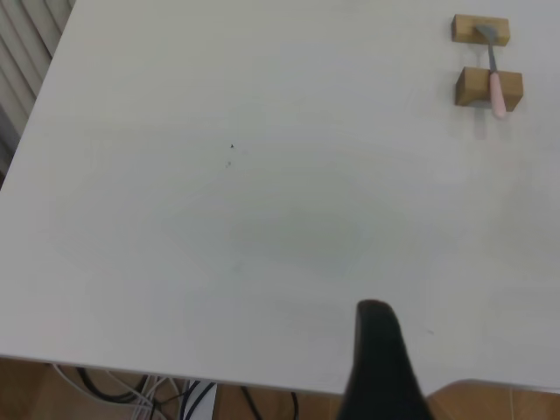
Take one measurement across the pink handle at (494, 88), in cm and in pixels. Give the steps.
Real span ≈ 5.1 cm
Edges: (491, 72), (501, 118)
Apparent span = √((501 - 491)² + (118 - 72)²) = 47 px
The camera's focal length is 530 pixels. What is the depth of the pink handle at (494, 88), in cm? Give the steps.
Depth = focal length · real span / apparent span = 530 · 5.1 / 47 = 57.5 cm
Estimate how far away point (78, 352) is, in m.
0.457
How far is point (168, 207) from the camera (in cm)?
51.9
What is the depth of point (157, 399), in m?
1.248
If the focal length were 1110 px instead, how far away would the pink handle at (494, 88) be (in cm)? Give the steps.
Depth = focal length · real span / apparent span = 1110 · 5.1 / 47 = 120.4 cm
